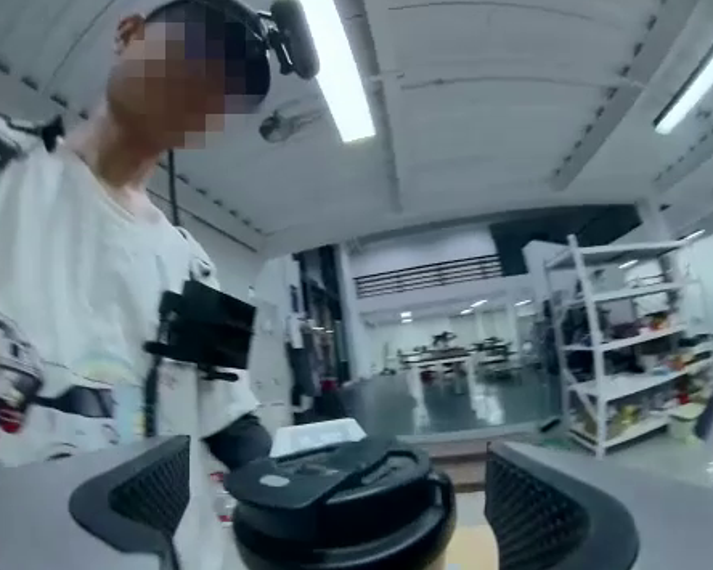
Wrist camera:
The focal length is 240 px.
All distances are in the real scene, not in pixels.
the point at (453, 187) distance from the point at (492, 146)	0.61 meters
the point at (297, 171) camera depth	1.98 meters
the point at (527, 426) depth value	2.03 meters
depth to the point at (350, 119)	1.24 meters
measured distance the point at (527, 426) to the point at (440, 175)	2.69 meters
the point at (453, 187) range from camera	2.48 meters
